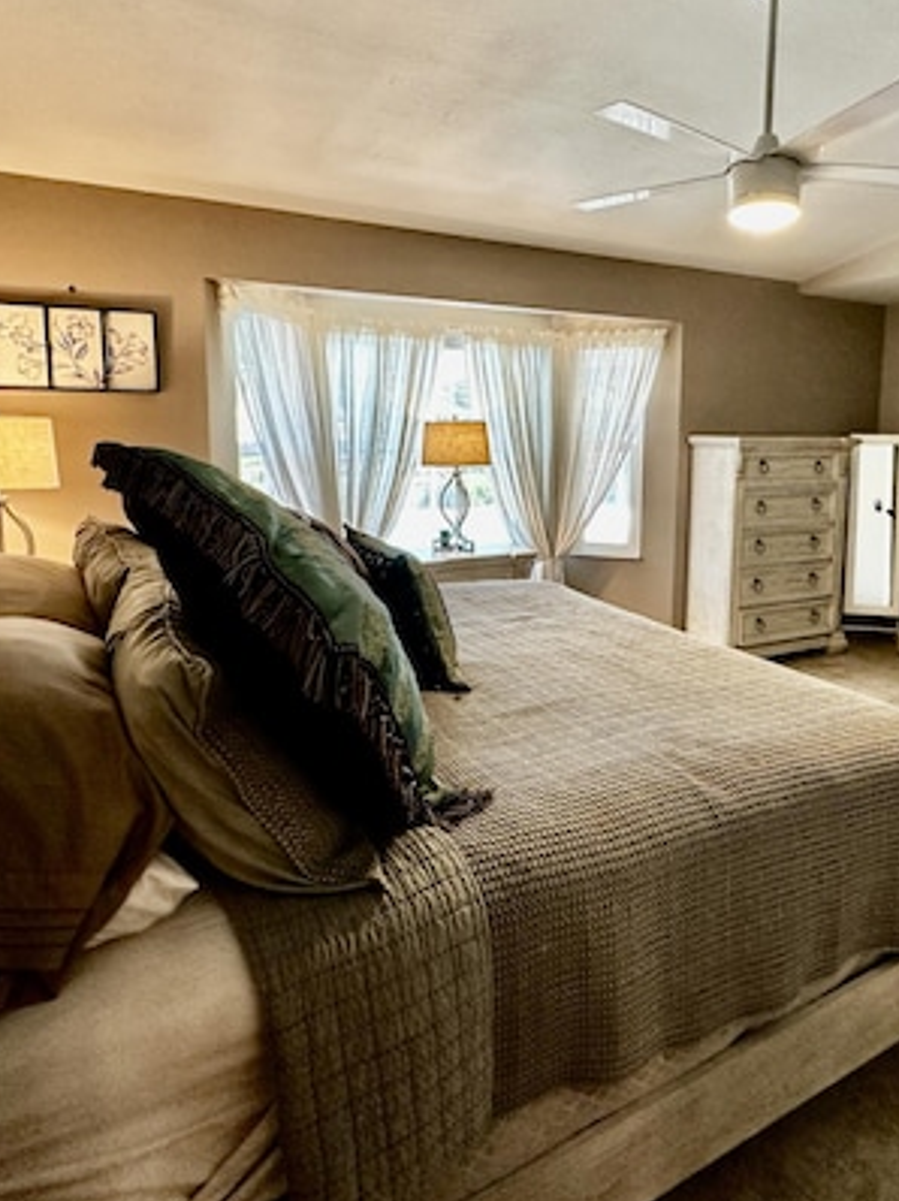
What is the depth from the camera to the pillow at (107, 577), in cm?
179.2
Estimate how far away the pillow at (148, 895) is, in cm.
94.9
